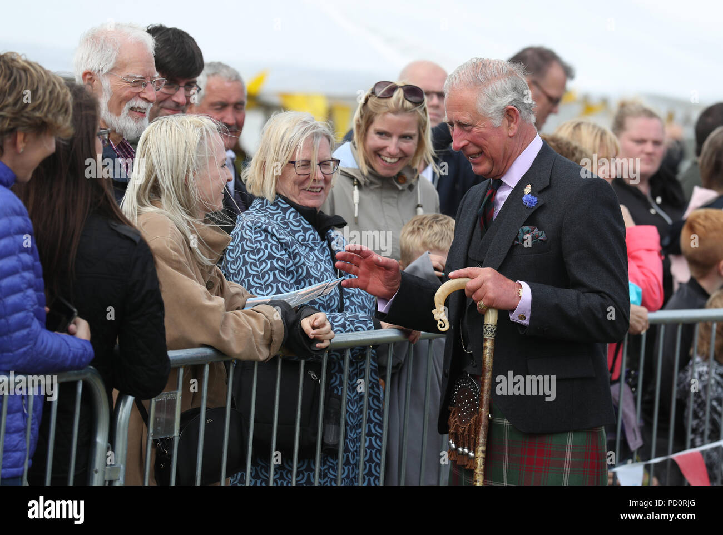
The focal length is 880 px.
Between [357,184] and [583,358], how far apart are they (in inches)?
78.1

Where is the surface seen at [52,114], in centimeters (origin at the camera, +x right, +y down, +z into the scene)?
(-89, -44, 251)

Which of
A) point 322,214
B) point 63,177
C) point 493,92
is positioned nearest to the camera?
point 63,177

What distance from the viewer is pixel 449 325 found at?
11.1ft

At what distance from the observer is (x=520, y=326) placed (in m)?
3.10

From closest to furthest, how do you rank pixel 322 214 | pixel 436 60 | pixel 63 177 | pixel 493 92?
pixel 63 177, pixel 493 92, pixel 322 214, pixel 436 60

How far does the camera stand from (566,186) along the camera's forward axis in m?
3.09

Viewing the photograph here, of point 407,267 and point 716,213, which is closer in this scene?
point 407,267

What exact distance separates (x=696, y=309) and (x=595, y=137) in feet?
3.82

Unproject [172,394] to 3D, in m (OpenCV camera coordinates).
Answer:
(-0.68, 0.46, 3.17)

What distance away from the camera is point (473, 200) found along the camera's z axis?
3502 mm

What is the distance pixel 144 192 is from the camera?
3275mm

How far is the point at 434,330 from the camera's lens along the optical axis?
12.0ft

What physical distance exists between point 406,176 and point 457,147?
165 cm

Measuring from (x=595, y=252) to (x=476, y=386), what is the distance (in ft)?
2.27

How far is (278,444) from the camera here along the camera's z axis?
3621mm

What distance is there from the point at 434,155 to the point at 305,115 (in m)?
1.42

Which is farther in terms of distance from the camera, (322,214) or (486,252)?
(322,214)

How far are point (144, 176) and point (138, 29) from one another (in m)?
1.14

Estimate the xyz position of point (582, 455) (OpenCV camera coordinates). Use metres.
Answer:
(0.80, 0.68, 3.18)

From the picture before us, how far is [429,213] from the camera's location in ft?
15.8

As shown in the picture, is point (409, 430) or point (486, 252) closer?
point (486, 252)

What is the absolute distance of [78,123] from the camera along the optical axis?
2721 mm
